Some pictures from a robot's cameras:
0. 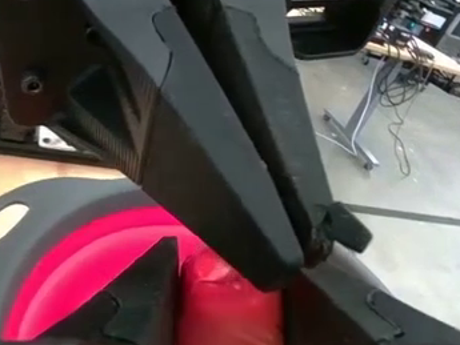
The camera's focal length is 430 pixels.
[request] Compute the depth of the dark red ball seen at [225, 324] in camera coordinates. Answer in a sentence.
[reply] That's 86 mm.
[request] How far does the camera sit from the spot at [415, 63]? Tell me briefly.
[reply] Depth: 2587 mm.
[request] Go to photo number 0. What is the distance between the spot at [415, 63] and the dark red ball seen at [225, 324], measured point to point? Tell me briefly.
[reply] About 2787 mm, straight-line.
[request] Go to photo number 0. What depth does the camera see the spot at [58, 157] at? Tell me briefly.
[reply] Close to 546 mm.
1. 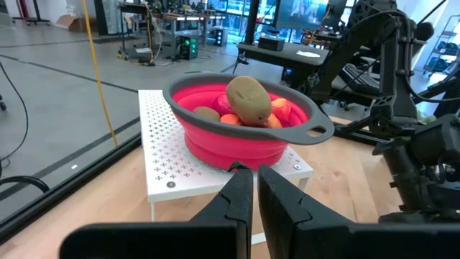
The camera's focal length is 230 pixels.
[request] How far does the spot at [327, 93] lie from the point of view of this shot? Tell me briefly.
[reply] 709 mm from the camera.
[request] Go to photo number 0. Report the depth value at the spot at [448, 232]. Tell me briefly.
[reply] Somewhere near 2742 mm.
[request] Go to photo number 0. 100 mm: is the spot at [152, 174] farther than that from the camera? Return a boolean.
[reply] false
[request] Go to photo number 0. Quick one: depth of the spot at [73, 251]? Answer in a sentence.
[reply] I'd estimate 204 mm.
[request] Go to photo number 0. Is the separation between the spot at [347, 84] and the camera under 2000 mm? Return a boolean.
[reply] false
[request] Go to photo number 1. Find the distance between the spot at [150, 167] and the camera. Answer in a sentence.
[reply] It's roughly 278 mm from the lens.
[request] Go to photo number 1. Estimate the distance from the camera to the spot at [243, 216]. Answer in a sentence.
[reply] It's 61 mm away.
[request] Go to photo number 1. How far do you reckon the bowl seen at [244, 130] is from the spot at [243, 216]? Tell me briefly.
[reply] Straight line: 159 mm.
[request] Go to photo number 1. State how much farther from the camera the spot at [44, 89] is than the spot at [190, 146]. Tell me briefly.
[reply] Approximately 2452 mm.
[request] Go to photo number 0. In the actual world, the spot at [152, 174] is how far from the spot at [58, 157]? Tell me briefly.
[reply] Roughly 508 mm in a straight line.
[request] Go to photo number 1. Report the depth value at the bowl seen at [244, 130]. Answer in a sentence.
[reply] It's about 218 mm away.
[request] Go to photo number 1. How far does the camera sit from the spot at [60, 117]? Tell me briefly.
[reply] Roughly 2245 mm from the viewpoint.
